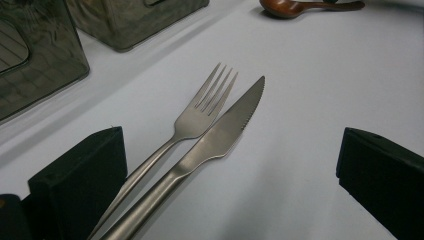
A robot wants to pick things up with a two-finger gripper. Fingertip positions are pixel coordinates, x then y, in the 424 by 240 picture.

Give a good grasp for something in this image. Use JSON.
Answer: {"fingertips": [[210, 67], [219, 92]]}

